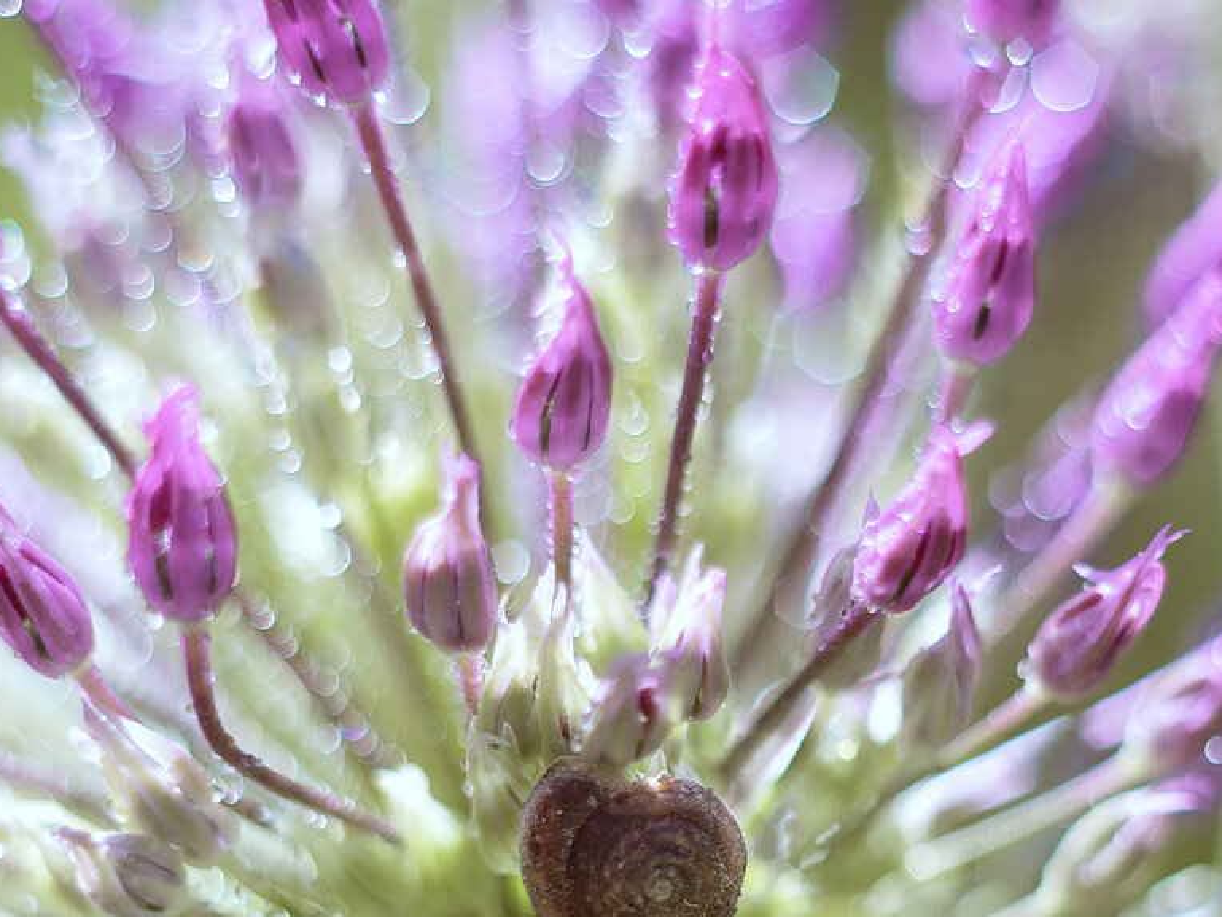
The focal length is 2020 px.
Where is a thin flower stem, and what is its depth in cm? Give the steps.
Location: (875, 382)
Edge pixels: (750, 663), (995, 74)
Apparent size = √((995 − 750)² + (663 − 74)²) = 638 px
Actual size ≈ 1.8 cm
Distance = focal length × actual size / apparent size = 2020 × 1.8 / 638 = 5.7 cm
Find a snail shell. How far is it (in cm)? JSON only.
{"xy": [629, 863], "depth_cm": 4.6}
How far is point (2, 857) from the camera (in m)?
0.06
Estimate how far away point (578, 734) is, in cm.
4.9
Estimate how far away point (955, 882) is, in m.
0.06
